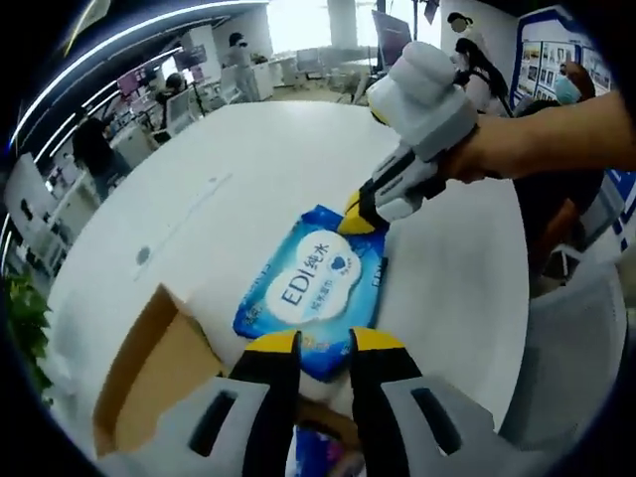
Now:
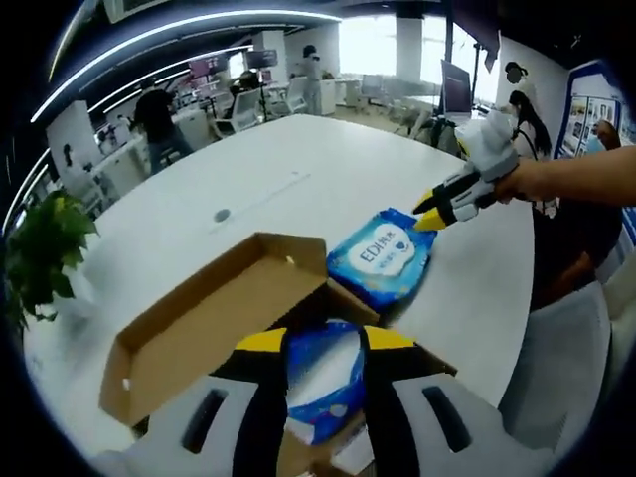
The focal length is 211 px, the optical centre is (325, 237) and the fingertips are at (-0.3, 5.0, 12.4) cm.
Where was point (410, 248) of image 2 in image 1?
[354, 263]
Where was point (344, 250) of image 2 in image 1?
[260, 293]
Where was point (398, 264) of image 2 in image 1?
[340, 296]
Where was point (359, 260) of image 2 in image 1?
[281, 305]
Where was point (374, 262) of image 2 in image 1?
[303, 304]
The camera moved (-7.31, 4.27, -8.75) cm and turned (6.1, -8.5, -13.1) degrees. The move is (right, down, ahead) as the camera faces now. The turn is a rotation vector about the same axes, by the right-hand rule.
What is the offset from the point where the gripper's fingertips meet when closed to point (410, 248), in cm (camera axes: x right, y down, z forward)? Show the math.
Same point in image 1: (354, 263)
Lens distortion: small
With the camera's turn undone = (354, 263) rotated by (-6.1, 8.5, 13.1) degrees = (378, 297)
Parallax in y = 297 − 248 = 49 px
Pixels from centre = 297 − 237 = 60 px
Depth = (focal length × move down − pixels from centre × move ahead) / parallax = (211 × 4.27 − 60 × (-8.75)) / 49 = (900.97 − (-525)) / 49 = 1425.97 / 49 = 29.1 cm
Right of the camera ≈ 12.5 cm
Down from the camera ≈ 1.7 cm
Offset = (right, down, depth) − fingertips = (12.5, 1.7, 29.1) − (-0.3, 5.0, 12.4) = (12.8, -3.3, 16.7) cm
Between the fingers? no
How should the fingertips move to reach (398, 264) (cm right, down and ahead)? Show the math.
Same point in image 1: (340, 296)
Lens distortion: small
With the camera's turn undone = (340, 296) rotated by (-6.1, 8.5, 13.1) degrees = (356, 328)
Parallax in y = 328 − 264 = 64 px
Pixels from centre = 328 − 237 = 91 px
Depth = (focal length × move down − pixels from centre × move ahead) / parallax = (211 × 4.27 − 91 × (-8.75)) / 64 = (900.97 − (-796.25)) / 64 = 1697.22 / 64 = 26.5 cm
Right of the camera ≈ 9.7 cm
Down from the camera ≈ 3.7 cm
Offset = (right, down, depth) − fingertips = (9.7, 3.7, 26.5) − (-0.3, 5.0, 12.4) = (10.0, -1.3, 14.1) cm
Between the fingers? no
